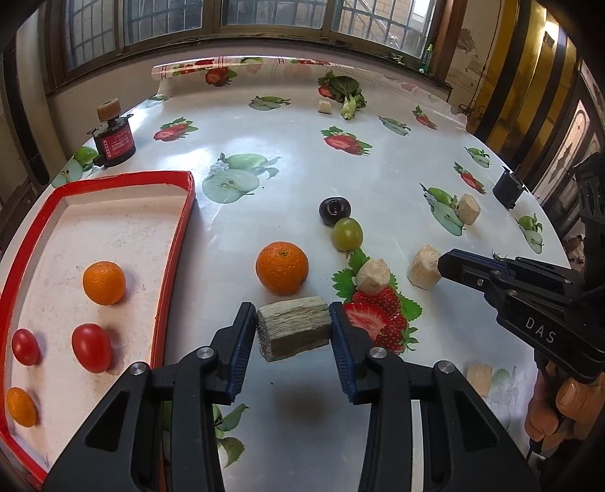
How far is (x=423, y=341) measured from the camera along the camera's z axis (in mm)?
151

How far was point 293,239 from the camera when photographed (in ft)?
0.644

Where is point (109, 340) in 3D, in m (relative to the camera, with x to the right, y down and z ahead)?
(-0.123, 0.062, 0.114)

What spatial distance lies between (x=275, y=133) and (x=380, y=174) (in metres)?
0.159

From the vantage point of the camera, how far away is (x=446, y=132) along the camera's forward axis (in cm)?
47.7

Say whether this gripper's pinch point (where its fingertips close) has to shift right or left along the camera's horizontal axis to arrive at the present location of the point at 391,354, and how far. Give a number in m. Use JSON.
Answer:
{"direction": "right", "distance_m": 0.038}

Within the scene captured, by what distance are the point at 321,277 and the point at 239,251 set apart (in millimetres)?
68

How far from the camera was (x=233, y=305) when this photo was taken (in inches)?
6.15

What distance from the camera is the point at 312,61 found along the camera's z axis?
0.375 metres

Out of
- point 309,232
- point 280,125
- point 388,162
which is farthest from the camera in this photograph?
point 280,125

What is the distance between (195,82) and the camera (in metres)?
0.408

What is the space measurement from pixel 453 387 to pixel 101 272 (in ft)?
0.660

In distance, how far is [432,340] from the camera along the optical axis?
0.500ft

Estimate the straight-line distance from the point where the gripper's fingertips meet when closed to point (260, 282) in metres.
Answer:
0.045

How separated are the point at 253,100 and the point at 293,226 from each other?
0.344 m

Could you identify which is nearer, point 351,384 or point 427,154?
point 351,384

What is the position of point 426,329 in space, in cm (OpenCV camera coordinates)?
(11.0, 6.5, 15.8)

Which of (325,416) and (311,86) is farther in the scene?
(311,86)

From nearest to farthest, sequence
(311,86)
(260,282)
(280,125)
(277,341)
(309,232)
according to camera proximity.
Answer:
1. (277,341)
2. (260,282)
3. (309,232)
4. (280,125)
5. (311,86)

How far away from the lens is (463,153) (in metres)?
0.414

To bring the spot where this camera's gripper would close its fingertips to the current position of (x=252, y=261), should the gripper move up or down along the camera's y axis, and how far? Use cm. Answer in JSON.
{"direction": "up", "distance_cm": 2.5}

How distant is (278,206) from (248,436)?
0.624 ft

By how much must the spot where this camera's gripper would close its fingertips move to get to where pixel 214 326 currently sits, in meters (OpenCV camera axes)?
(-0.051, 0.018, 0.015)

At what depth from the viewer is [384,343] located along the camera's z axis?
0.150 metres

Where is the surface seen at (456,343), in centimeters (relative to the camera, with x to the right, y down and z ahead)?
(14.3, 8.2, 15.1)

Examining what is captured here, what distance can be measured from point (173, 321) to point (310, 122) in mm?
348

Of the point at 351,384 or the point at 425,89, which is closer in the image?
the point at 351,384
